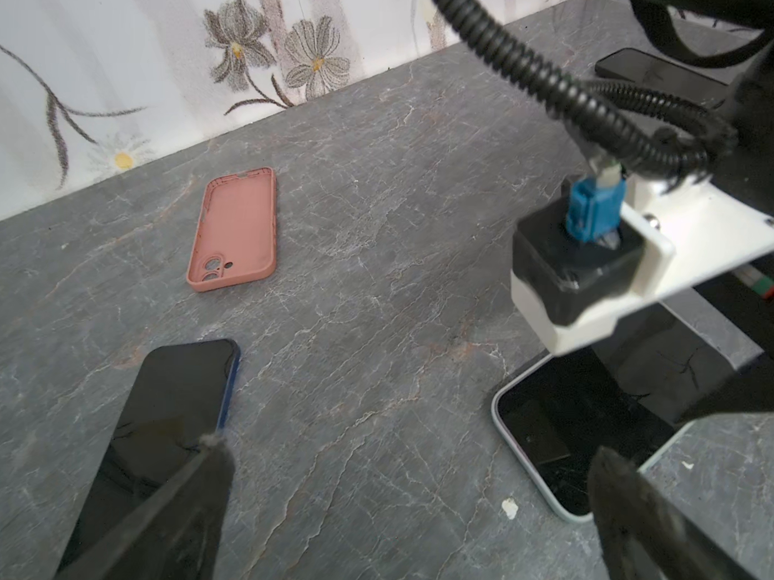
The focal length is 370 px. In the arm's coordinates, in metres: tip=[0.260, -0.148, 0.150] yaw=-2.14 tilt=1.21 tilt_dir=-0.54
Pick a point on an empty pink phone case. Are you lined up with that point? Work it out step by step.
Empty pink phone case: pixel (234, 230)
Where the gripper would land, going straight down: (430, 545)
Gap right in the picture ≈ -0.183 m
Gap up in the picture ≈ 0.239 m
Picture right, in the arm's axes = (cos(yaw), sin(yaw)) = (cos(-2.14), sin(-2.14)) = (-0.539, -0.842)
Picture up, in the arm's axes = (-sin(yaw), cos(yaw)) = (0.842, -0.539)
Move = gap right × picture right + gap up × picture up = -0.183 × (-0.539, -0.842) + 0.239 × (0.842, -0.539) = (0.300, 0.025) m
New position = tip + move = (0.260, -0.148) + (0.300, 0.025) = (0.560, -0.123) m
Length of the move = √(0.300² + 0.025²) = 0.301 m
Lined up (within 0.02 m)? 0.301 ≥ 0.02, so no
